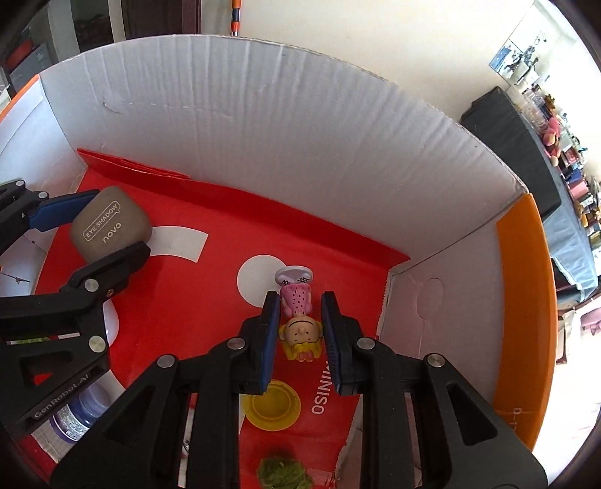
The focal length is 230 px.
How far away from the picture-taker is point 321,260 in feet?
0.488

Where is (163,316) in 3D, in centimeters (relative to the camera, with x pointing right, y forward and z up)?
(-8.1, 11.6, -4.1)

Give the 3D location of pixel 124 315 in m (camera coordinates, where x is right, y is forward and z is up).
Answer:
(-0.109, 0.109, -0.043)

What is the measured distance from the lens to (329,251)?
152 millimetres

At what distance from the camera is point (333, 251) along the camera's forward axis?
0.152 meters

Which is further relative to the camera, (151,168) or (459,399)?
(151,168)

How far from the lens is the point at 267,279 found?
13.8 cm

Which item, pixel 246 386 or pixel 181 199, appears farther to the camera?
pixel 181 199

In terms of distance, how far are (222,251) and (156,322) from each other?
61mm

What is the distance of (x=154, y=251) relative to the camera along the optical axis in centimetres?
12.5

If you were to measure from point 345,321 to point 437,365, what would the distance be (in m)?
0.044

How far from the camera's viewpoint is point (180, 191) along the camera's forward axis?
0.433 feet

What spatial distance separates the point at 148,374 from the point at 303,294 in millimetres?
85

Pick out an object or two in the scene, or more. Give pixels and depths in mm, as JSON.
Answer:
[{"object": "doll", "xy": [298, 314], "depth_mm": 116}]

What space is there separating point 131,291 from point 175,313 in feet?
0.112

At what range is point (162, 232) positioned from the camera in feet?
0.426

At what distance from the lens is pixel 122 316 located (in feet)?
0.354
